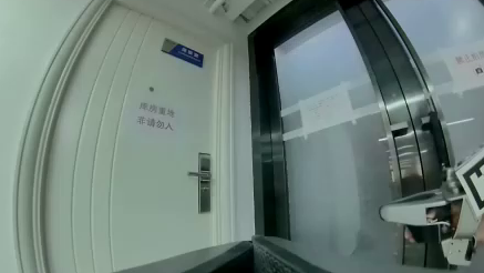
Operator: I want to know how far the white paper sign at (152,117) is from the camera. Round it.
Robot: 0.77 metres
